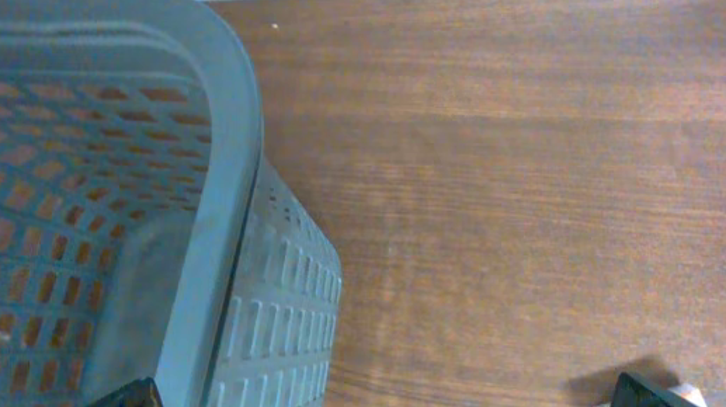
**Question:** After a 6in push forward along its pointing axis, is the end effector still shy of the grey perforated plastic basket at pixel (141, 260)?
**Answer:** yes

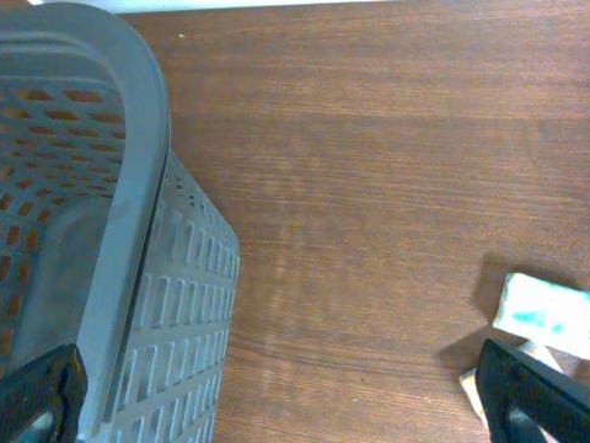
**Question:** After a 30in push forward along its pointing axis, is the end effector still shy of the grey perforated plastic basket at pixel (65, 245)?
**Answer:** no

